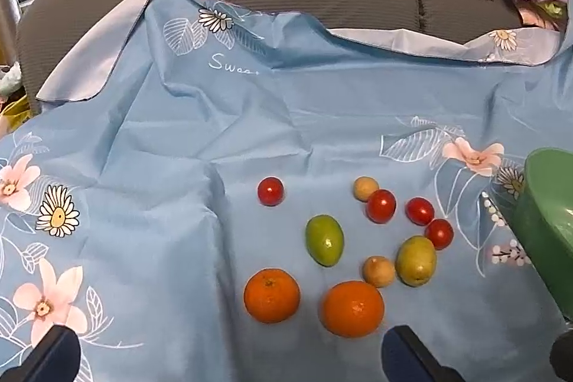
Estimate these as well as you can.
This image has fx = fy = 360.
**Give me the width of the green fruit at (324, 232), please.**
3.3 centimetres, roughly.

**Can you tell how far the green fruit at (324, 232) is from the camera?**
Somewhere near 29.9 centimetres.

